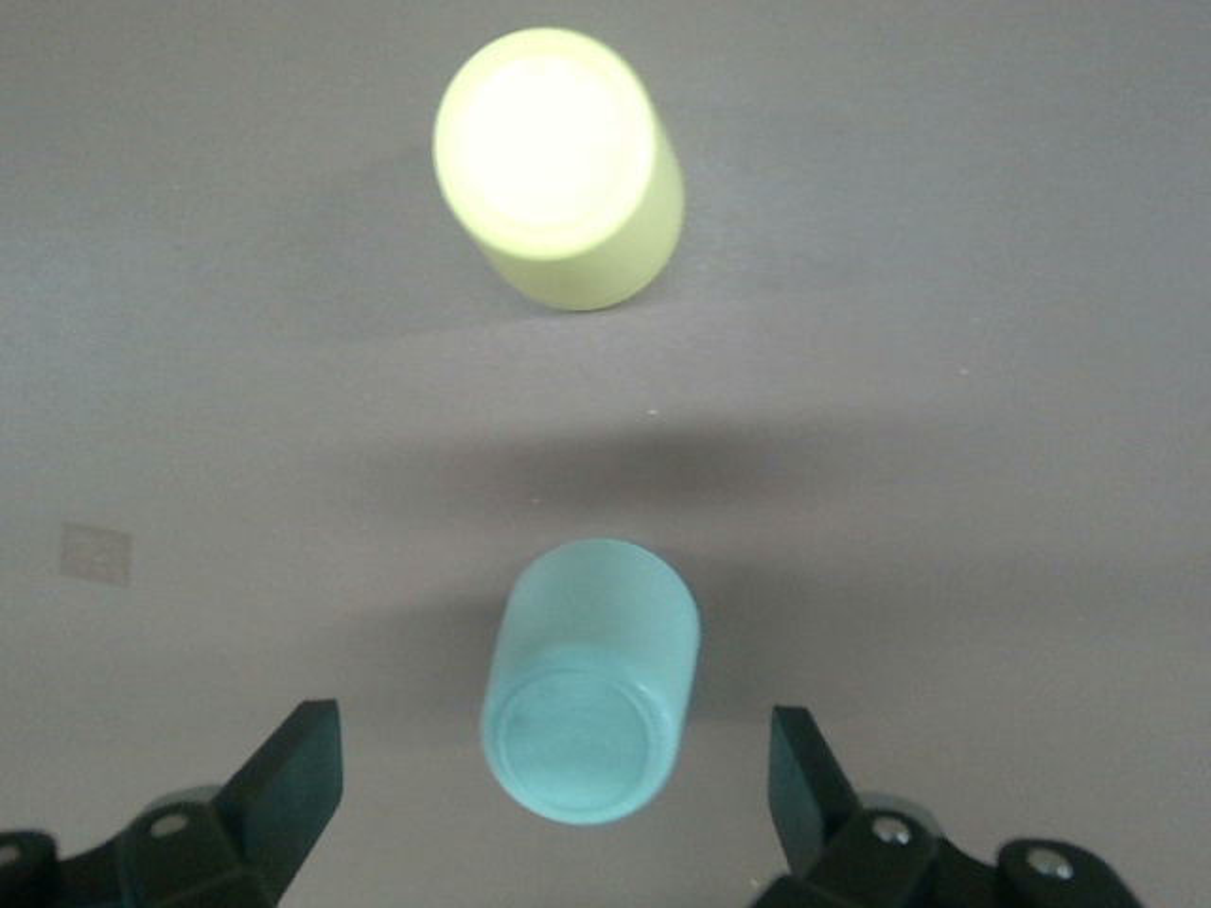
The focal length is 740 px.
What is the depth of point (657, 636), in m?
0.224
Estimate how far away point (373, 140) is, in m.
0.265
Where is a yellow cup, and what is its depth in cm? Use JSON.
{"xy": [553, 152], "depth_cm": 18.1}
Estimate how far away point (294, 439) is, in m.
0.283
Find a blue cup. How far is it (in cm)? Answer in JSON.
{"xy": [591, 680], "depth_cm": 19.9}
